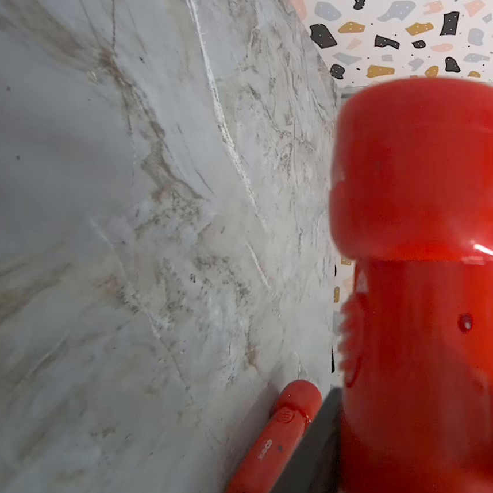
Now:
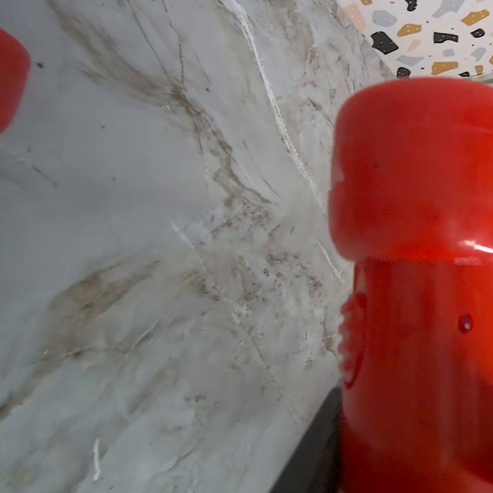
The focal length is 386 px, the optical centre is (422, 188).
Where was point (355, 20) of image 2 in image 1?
[297, 7]
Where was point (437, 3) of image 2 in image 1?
[385, 7]
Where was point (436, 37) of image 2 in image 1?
[377, 40]
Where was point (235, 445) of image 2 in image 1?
[145, 483]
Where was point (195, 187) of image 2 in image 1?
[120, 174]
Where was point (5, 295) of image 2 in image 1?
out of view
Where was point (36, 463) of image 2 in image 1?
out of view
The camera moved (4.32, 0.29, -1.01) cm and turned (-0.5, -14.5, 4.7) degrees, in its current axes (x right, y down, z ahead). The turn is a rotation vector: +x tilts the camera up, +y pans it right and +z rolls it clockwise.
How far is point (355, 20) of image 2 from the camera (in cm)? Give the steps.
Match in image 1: (297, 7)
Lens distortion: small, but non-square pixels can throw off triangulation
Depth ~ 56.0 cm
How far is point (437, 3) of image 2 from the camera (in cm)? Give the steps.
Match in image 1: (385, 7)
Lens distortion: small, but non-square pixels can throw off triangulation
Depth ~ 54.0 cm
